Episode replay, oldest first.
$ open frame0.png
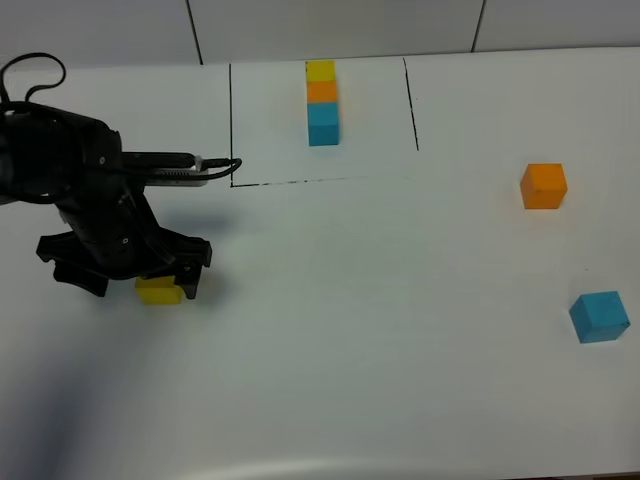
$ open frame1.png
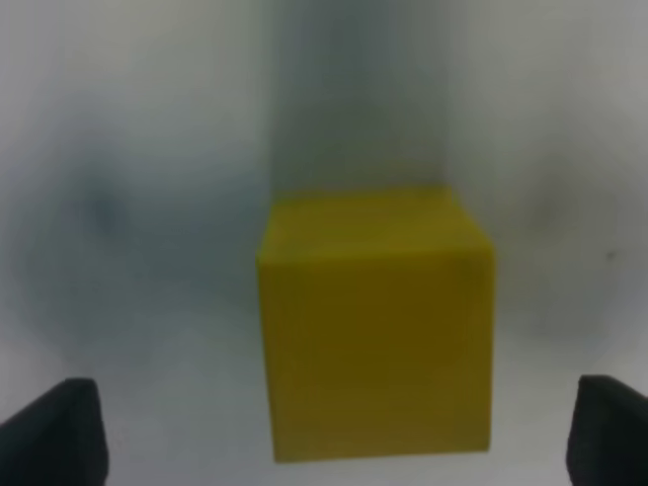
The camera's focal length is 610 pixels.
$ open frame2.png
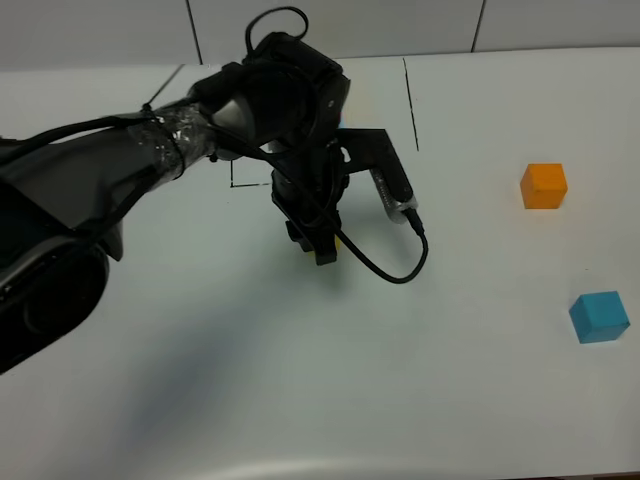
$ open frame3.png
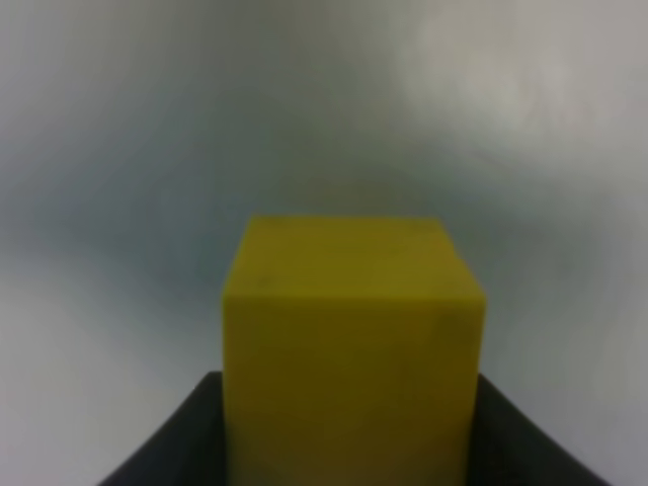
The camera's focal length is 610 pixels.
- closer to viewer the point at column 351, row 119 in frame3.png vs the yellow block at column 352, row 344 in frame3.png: the yellow block at column 352, row 344 in frame3.png
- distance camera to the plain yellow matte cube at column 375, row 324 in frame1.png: 4.2 inches
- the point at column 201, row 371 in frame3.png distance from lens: 6.9 inches
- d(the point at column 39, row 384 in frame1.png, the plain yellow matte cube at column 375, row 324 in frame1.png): 3.7 inches
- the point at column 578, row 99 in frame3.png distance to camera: 5.6 inches
